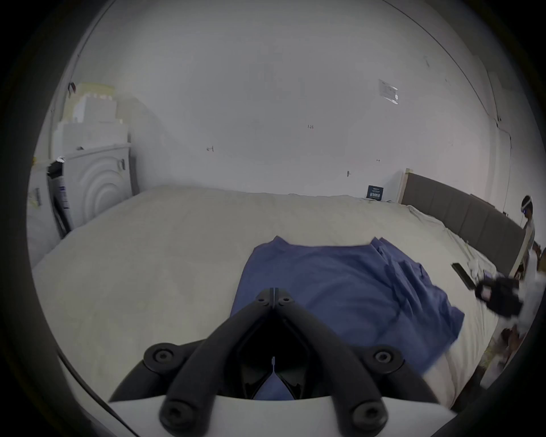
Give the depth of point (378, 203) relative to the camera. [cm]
Looks like 102.8 centimeters.

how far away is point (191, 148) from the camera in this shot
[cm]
Around 92.0 centimeters.

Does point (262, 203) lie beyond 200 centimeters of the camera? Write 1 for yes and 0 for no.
0

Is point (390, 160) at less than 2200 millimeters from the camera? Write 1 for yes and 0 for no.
1

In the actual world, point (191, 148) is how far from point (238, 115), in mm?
I'd say 375 millimeters.

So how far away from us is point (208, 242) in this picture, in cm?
Its depth is about 42.6 centimeters.

